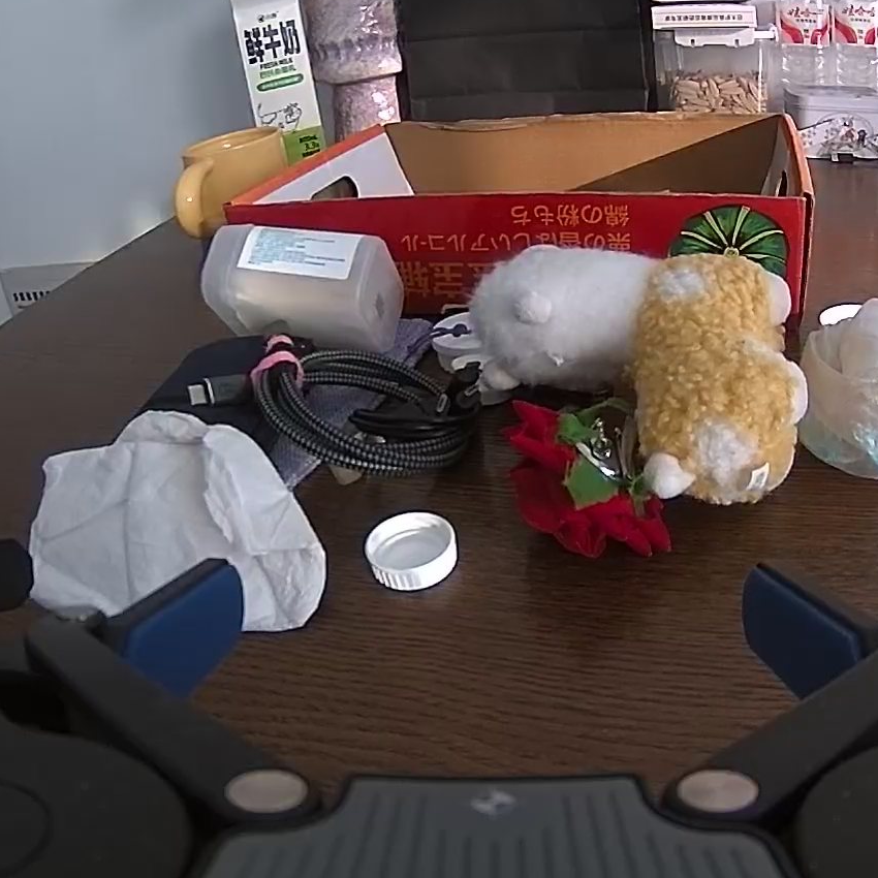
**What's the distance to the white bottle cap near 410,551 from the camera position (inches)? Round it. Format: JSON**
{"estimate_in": 10}

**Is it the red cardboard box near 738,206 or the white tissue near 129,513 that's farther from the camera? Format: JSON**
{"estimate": "red cardboard box"}

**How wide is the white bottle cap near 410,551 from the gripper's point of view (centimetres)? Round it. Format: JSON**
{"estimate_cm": 3}

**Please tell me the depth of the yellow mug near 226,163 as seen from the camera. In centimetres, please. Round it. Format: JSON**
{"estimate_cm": 59}

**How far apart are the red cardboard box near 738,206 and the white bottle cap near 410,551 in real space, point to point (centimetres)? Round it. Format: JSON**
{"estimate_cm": 21}

